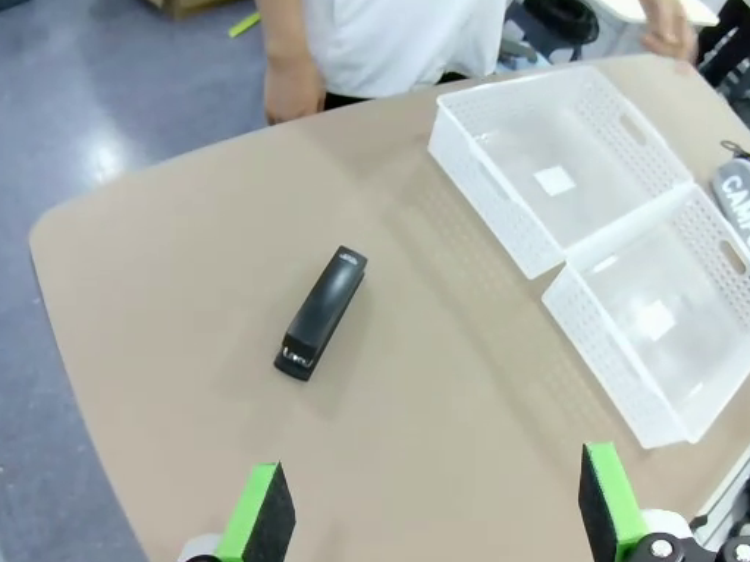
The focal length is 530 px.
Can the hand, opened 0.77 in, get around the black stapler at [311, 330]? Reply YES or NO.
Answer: NO.
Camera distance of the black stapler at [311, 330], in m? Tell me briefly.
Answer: The black stapler at [311, 330] appears at a camera distance of 0.404 m.
